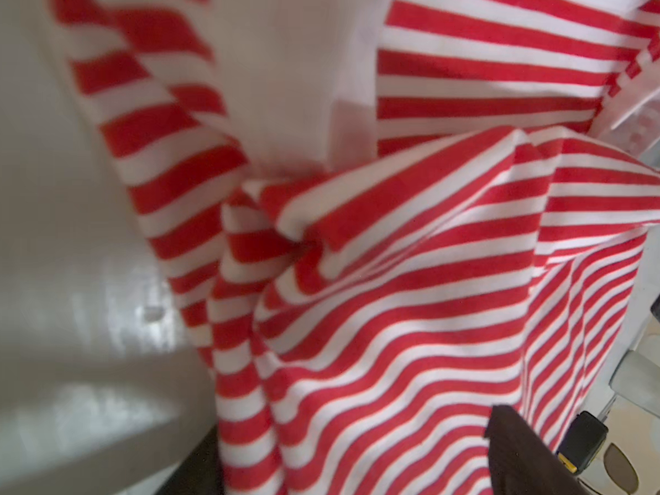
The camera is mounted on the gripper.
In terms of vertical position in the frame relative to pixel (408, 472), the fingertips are further up.
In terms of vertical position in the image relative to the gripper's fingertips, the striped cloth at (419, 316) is further up.
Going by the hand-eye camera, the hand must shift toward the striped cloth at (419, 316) up.
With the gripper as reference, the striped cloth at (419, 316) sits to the right.
